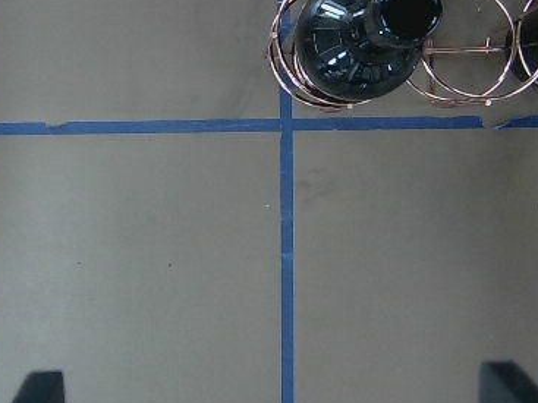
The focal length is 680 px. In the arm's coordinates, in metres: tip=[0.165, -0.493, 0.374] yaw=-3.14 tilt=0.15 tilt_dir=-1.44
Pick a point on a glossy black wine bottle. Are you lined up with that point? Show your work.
Glossy black wine bottle: at (365, 27)
Going straight down, the gripper lands at: (244, 229)
Gap right in the image ≈ 0.053 m
Gap up in the image ≈ 0.112 m
Image right, in the arm's axes = (cos(yaw), sin(yaw)) = (cos(-3.14), sin(-3.14)) = (-1.000, -0.002)
Image up, in the arm's axes = (-sin(yaw), cos(yaw)) = (0.002, -1.000)
Move = gap right × image right + gap up × image up = 0.053 × (-1.000, -0.002) + 0.112 × (0.002, -1.000) = (-0.053, -0.112) m
Goal = tip + move = (0.165, -0.493) + (-0.053, -0.112) = (0.112, -0.605) m
Distance to move = √((-0.053)² + (-0.112)²) = 0.124 m
Lined up (within 0.02 m)? 0.124 ≥ 0.02, so no
